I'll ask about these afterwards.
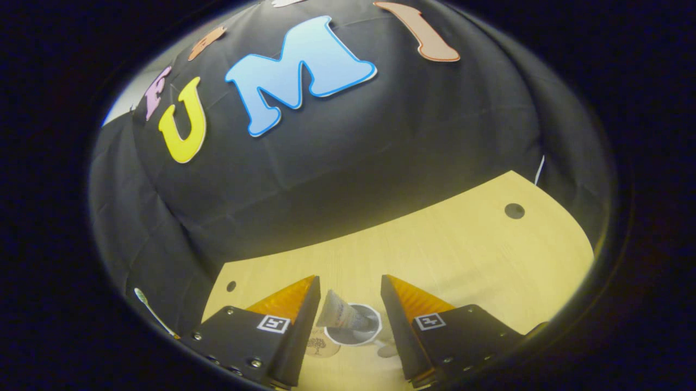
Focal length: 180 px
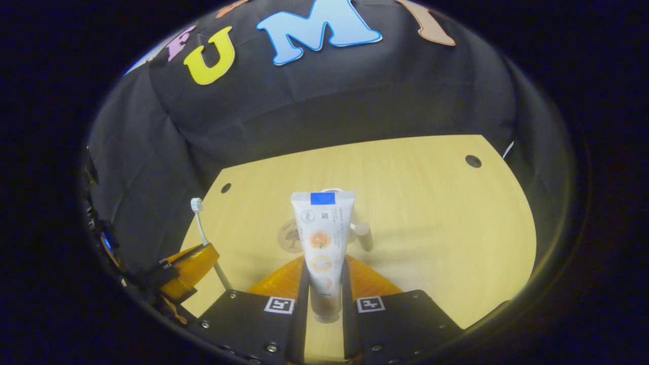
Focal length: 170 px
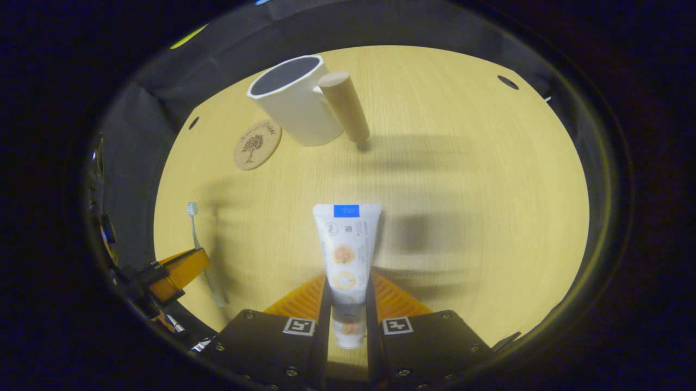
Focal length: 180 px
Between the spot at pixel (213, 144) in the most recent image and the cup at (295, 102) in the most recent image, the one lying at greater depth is the spot at pixel (213, 144) in the most recent image.
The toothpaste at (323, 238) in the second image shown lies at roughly 0.11 m from the camera.
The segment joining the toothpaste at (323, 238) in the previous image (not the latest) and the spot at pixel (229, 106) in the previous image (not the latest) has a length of 0.70 m.
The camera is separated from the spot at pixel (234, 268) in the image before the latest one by 0.30 m.
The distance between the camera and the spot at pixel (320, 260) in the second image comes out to 0.11 m.
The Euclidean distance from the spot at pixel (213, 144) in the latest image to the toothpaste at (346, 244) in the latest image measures 0.33 m.
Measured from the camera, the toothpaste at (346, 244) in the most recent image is 0.11 m away.
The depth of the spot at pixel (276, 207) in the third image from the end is 0.49 m.
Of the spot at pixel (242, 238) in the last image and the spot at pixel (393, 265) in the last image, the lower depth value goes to the spot at pixel (393, 265) in the last image.
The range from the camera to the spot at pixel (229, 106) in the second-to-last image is 0.50 m.
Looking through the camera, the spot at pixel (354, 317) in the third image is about 0.11 m away.
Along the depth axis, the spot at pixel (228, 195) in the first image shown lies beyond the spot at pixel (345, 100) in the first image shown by 0.15 m.
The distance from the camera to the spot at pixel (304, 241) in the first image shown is 0.56 m.
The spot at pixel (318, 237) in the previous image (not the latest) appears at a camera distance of 0.11 m.
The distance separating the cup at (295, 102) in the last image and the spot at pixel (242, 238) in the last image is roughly 0.17 m.
